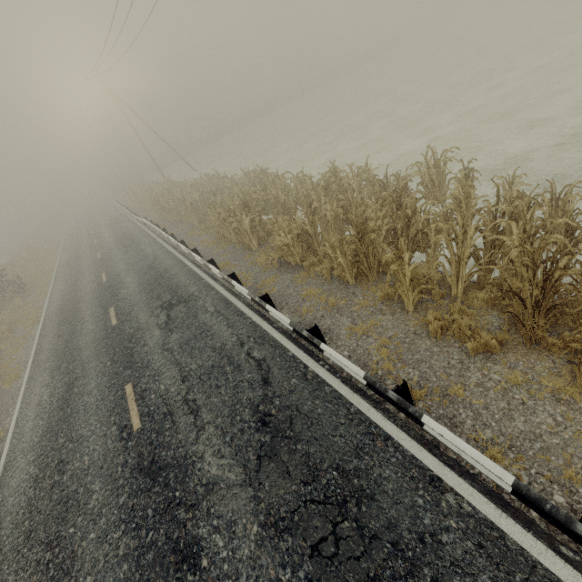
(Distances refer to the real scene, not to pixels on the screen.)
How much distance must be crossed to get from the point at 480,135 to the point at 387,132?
284 inches

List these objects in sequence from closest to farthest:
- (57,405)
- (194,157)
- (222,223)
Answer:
1. (57,405)
2. (222,223)
3. (194,157)

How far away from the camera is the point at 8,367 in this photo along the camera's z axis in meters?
12.4

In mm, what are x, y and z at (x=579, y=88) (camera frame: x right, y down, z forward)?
(12356, -8659, 12453)

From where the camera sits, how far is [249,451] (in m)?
5.00

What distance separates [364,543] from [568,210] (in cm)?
712

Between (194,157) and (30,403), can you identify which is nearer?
(30,403)

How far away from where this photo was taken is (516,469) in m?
3.67

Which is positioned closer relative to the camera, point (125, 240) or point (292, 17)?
point (125, 240)

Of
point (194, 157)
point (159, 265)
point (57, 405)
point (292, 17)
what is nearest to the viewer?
point (57, 405)

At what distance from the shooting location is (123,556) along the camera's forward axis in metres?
4.50

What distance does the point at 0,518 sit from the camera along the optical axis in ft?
20.2

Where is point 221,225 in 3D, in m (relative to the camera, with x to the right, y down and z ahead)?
(-3.25, -3.04, 13.59)

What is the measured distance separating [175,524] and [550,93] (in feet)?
67.5

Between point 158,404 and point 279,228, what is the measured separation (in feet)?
19.6

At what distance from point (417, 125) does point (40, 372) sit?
2222cm

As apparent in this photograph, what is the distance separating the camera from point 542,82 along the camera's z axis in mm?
14758

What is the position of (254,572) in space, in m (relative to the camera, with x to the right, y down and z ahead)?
(-0.47, 3.60, 3.72)

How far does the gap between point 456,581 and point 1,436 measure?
11.9 meters

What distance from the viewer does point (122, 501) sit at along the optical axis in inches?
205

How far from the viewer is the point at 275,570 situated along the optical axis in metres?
3.65

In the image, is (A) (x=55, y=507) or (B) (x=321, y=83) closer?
(A) (x=55, y=507)
